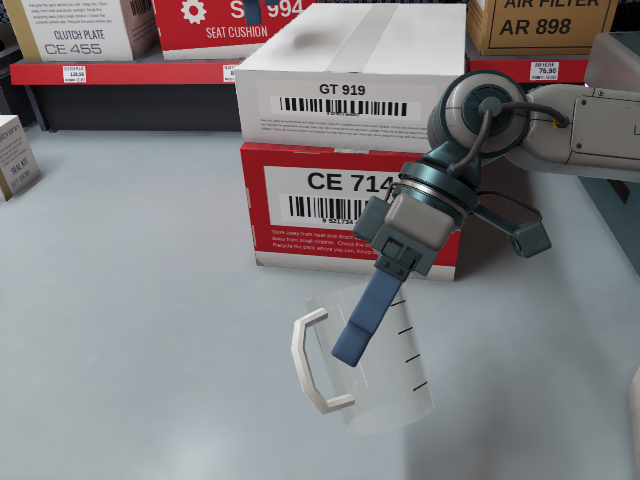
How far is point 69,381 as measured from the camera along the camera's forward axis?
0.620 meters

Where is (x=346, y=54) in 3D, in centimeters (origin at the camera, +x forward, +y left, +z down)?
(66.1, -3.5, -24.2)

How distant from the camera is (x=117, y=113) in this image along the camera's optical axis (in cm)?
121.3

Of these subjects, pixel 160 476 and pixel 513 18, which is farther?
pixel 513 18

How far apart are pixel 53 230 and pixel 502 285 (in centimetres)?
76.0

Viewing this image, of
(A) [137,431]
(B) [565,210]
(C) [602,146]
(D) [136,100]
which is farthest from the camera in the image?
(D) [136,100]

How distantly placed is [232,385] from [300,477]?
0.144m

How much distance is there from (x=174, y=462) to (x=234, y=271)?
31.5 centimetres

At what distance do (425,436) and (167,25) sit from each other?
949mm

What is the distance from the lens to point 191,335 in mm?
675

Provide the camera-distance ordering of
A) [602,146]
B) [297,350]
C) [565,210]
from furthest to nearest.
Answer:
[565,210]
[602,146]
[297,350]

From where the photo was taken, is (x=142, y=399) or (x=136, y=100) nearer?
(x=142, y=399)

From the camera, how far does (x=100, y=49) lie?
3.638ft

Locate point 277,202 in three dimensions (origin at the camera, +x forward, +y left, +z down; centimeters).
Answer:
(71.6, 6.0, -5.3)

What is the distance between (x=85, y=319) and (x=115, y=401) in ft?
0.543

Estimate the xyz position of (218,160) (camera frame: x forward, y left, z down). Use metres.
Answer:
(1.102, 0.220, -0.173)

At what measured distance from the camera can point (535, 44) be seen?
101.3 centimetres

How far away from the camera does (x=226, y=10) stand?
1038mm

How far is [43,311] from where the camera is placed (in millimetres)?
727

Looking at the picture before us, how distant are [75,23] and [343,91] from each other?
0.774 m

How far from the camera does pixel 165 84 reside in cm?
115.7

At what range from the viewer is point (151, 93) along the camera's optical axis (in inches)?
46.20

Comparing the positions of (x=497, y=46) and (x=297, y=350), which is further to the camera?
(x=497, y=46)
